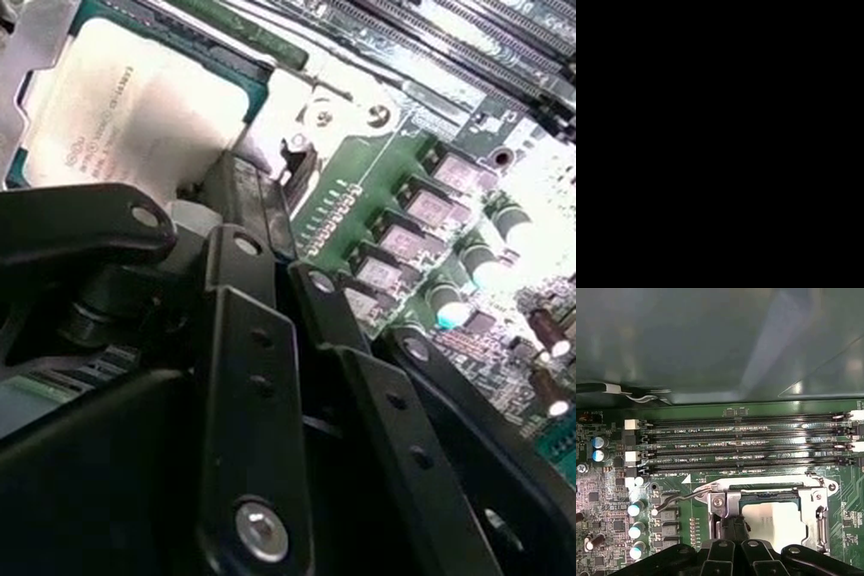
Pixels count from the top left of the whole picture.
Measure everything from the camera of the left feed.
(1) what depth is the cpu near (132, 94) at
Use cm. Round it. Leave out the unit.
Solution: 14
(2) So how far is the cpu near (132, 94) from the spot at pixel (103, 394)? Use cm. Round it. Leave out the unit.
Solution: 8
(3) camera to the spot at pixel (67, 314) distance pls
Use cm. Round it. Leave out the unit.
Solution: 11
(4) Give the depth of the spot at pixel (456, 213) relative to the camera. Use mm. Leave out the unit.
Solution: 171
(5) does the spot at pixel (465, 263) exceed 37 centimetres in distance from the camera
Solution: No.
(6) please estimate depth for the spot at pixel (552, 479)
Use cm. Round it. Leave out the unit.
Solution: 11
